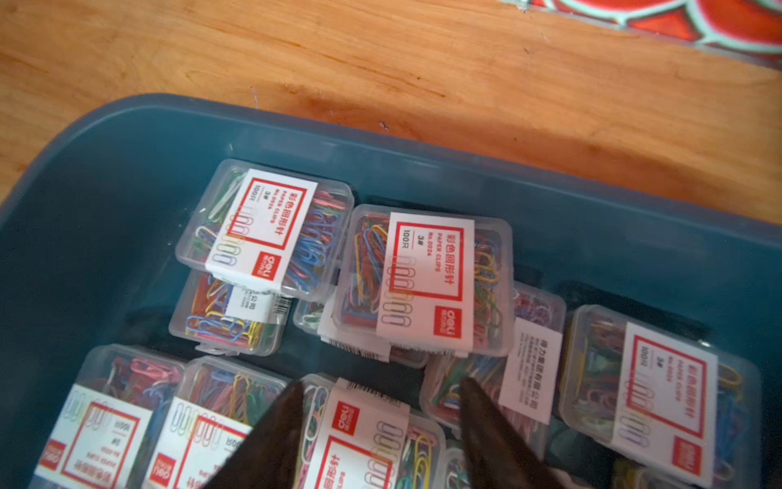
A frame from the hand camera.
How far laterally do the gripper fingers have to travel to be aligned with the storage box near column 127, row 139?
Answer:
122 millimetres left.
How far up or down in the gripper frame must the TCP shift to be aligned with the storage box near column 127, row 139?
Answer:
69 millimetres up.
